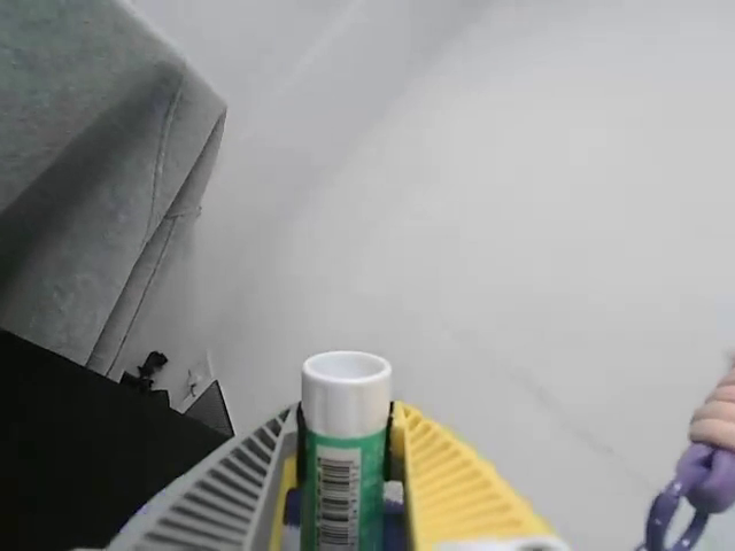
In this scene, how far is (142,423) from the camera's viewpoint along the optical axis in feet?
1.227

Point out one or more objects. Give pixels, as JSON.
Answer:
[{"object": "white cap", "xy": [346, 385]}]

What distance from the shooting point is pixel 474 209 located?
106.3cm

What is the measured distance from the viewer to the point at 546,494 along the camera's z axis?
715 mm

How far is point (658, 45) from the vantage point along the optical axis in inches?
37.85

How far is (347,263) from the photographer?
1248mm

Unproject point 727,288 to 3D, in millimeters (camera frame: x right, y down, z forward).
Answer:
(497, 25, 699)

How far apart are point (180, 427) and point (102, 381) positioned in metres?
0.067

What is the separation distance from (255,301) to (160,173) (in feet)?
3.143

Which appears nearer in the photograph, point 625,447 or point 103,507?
point 103,507

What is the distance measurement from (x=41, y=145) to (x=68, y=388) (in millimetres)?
192

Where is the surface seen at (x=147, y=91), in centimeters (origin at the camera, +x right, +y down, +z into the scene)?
(-17.5, -15.1, 44.2)

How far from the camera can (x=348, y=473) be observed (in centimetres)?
12.0

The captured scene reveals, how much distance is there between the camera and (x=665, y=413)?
0.674 meters

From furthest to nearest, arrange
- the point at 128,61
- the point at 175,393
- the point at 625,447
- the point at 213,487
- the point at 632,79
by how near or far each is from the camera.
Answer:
the point at 175,393
the point at 632,79
the point at 625,447
the point at 128,61
the point at 213,487

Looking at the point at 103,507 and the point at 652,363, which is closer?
the point at 103,507

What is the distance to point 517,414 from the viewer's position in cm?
79.6

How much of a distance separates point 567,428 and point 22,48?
2.475 feet
